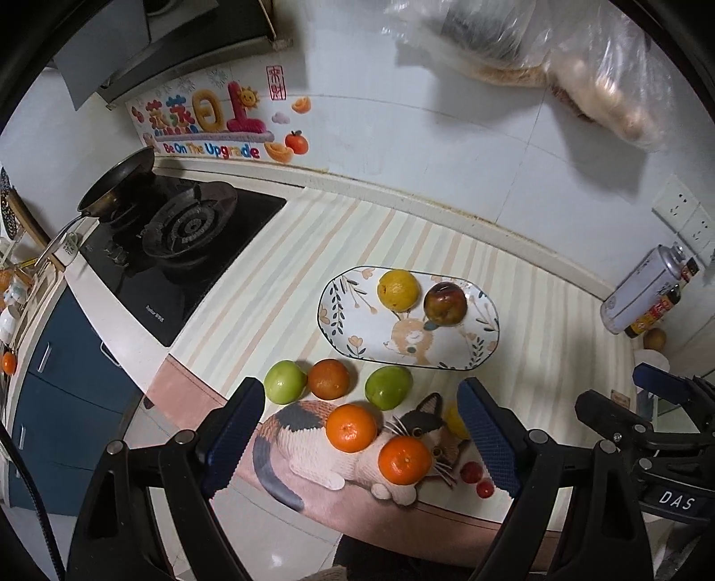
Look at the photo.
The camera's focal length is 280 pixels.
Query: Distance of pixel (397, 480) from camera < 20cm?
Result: no
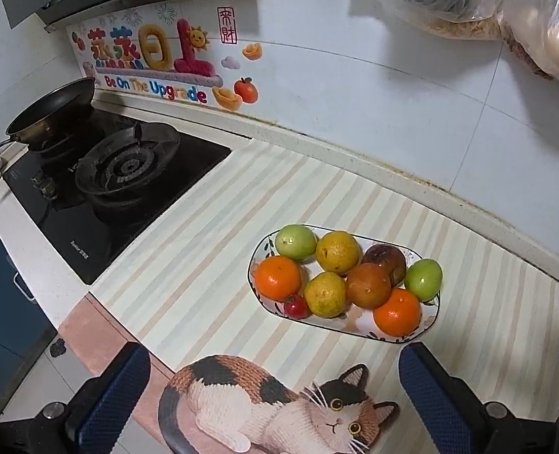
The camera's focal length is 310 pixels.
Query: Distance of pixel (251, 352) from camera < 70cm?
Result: yes
